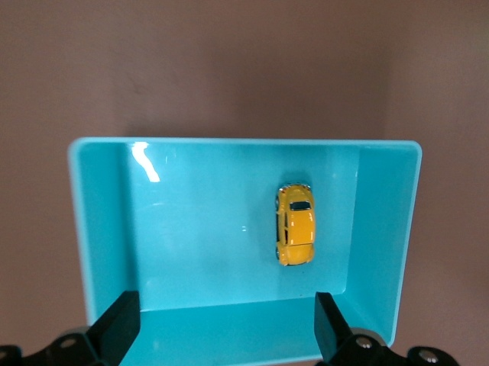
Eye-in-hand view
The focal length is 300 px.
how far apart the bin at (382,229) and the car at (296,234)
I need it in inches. They're about 4.0 in apart.
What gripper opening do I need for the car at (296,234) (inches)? Around 1.7 in, I'd say.
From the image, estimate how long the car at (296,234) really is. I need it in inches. Somewhere around 3.7 in.
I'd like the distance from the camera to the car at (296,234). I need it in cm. About 33.7 cm.
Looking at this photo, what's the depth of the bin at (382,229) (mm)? Roughly 341 mm from the viewpoint.
